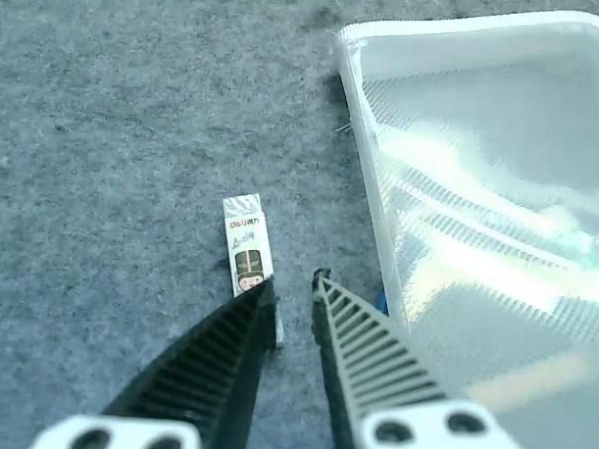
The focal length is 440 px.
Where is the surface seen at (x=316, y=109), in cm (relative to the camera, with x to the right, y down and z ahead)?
(0.8, -5.4, 20.8)

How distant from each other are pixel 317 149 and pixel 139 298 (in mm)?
99

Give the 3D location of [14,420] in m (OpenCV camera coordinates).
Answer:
(-0.107, 0.073, 0.165)

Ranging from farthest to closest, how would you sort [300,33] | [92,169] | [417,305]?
[300,33]
[92,169]
[417,305]

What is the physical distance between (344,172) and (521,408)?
0.114 metres

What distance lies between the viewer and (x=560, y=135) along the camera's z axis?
199 millimetres

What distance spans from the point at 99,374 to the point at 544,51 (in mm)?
244

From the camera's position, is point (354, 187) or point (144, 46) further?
point (144, 46)

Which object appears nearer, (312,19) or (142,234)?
(142,234)

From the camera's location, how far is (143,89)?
0.215 m

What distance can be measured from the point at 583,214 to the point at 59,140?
233 mm

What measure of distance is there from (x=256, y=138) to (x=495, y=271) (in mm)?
117

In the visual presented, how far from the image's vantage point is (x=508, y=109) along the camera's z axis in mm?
204

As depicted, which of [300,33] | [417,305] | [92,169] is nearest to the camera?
[417,305]

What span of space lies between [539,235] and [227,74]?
0.517 feet

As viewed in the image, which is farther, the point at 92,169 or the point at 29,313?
the point at 92,169

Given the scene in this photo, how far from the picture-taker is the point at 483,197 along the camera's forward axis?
0.189 meters

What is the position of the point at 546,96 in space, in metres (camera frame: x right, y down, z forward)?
(0.114, -0.059, 0.207)

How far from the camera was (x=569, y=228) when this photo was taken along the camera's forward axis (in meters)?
0.183

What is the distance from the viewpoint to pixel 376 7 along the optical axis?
0.228 m

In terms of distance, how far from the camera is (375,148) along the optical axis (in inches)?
7.69

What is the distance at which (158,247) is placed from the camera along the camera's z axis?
0.187 metres

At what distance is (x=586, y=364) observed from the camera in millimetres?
165
